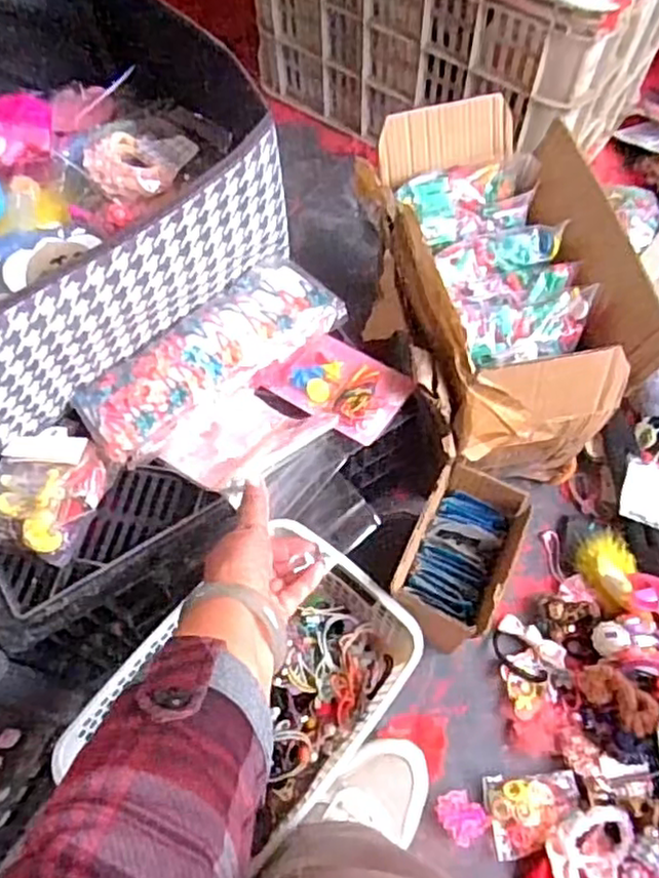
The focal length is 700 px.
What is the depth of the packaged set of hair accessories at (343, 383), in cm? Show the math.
Opposite edges: (266, 367), (385, 431)
True size ≈ 12.0 cm
Size in pixels = √((385 − 266)² + (431 − 367)²) = 135 px
Distance = focal length × true size / size in pixels = 700 × 12.0 / 135 = 62.2 cm
